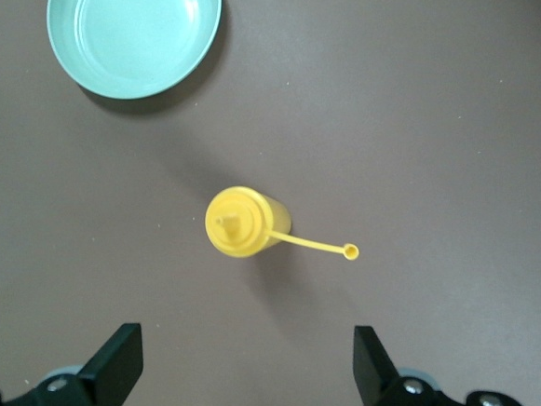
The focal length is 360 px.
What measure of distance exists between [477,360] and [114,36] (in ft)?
1.688

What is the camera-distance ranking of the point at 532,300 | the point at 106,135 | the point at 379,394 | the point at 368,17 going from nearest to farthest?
the point at 379,394, the point at 532,300, the point at 368,17, the point at 106,135

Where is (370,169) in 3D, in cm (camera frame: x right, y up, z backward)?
(10.2, 3.5, -36.8)

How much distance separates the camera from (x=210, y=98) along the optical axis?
39.5cm

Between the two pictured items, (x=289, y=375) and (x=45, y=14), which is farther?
(x=45, y=14)

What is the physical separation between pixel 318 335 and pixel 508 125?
0.284 metres

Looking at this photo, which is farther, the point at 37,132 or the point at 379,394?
the point at 37,132

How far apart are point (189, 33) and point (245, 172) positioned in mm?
167

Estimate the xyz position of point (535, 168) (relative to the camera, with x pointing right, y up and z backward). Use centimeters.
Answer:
(26.0, 3.4, -34.6)

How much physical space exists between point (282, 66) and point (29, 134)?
30.7cm

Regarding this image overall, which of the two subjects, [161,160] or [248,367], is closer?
[248,367]

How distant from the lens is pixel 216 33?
39.7 cm

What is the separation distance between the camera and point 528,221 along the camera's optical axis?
34.4 cm

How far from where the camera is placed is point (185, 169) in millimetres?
396

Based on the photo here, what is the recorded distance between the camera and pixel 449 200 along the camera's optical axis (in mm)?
356

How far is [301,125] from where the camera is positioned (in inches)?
14.95

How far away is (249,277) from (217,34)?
0.267 meters

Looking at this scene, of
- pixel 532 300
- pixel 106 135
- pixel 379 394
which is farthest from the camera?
pixel 106 135

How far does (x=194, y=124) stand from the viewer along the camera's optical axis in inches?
15.60

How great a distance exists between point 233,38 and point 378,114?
0.178 meters

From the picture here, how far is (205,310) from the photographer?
0.385m

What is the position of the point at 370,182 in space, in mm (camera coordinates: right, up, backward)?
(102, 20, -367)

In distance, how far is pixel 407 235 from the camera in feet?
1.180
